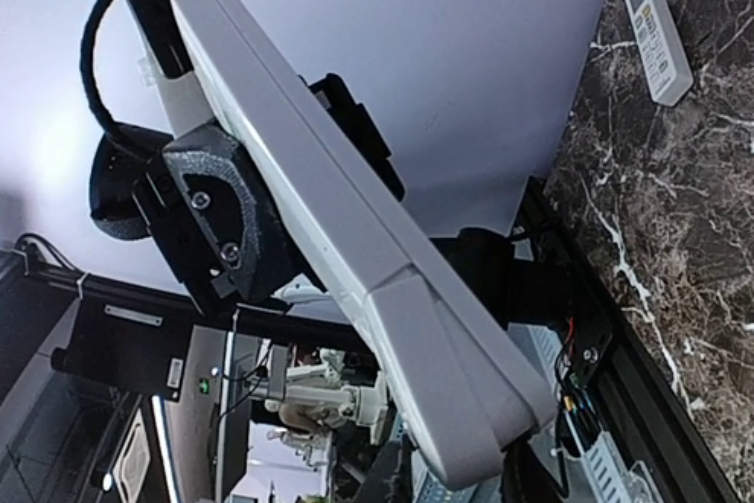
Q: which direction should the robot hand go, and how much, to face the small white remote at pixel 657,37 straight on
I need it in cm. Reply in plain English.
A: Lining the jaws up with the small white remote at pixel 657,37 requires a translation of 16.6 centimetres to the right and 3.6 centimetres up.
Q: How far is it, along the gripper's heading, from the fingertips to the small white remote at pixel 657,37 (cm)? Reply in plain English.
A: The axial distance from the jaws to the small white remote at pixel 657,37 is 35.3 centimetres.
